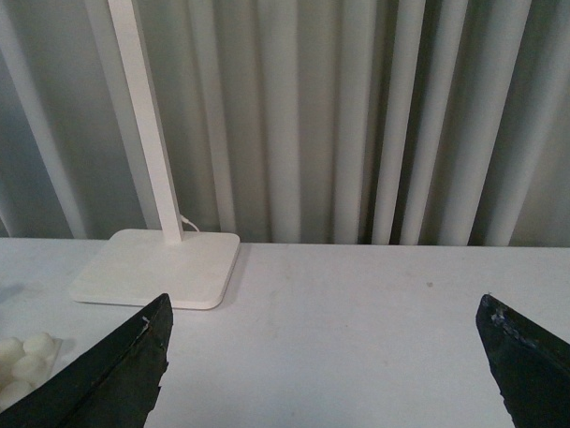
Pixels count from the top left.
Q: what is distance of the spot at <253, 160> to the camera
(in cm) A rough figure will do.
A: 59
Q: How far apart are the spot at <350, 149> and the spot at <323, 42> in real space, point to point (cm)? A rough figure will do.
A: 15
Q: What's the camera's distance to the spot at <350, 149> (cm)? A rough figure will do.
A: 54
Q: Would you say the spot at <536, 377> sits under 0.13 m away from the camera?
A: Yep.
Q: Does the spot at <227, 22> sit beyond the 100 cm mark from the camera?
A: Nope.
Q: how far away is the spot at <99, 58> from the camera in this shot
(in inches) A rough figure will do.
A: 21
